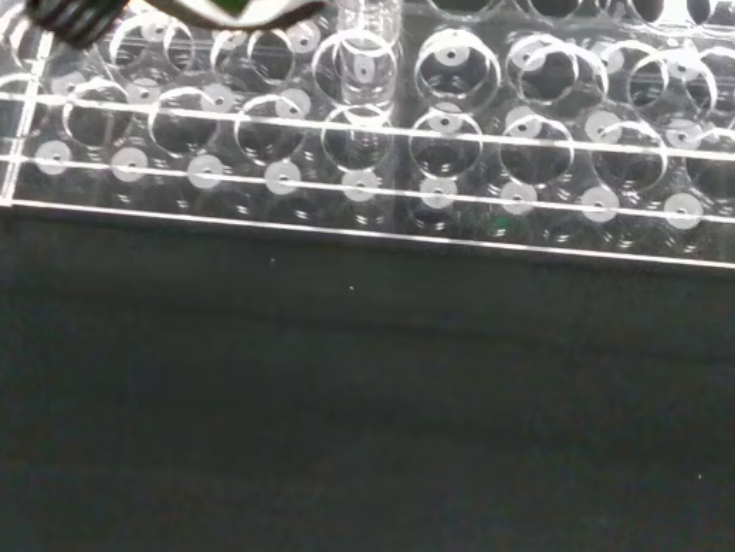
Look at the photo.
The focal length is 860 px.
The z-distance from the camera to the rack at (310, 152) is 26.5 cm.
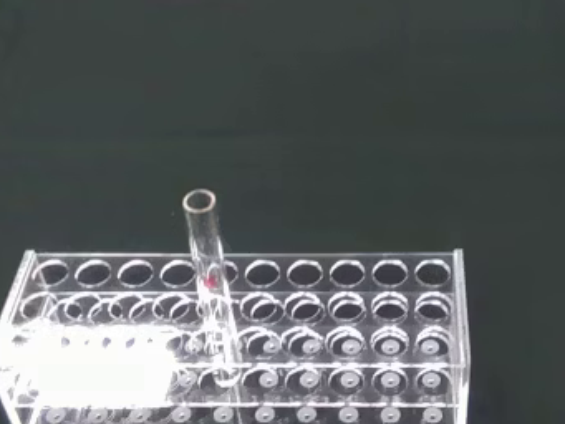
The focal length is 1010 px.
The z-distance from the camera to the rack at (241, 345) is 56.1 cm.
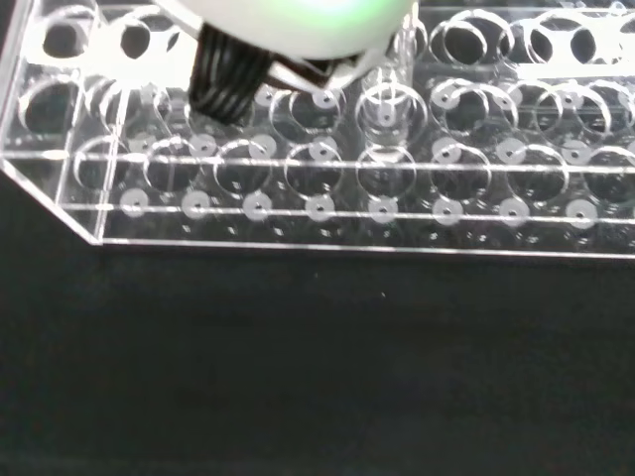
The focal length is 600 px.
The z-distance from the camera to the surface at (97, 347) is 22.1 cm.
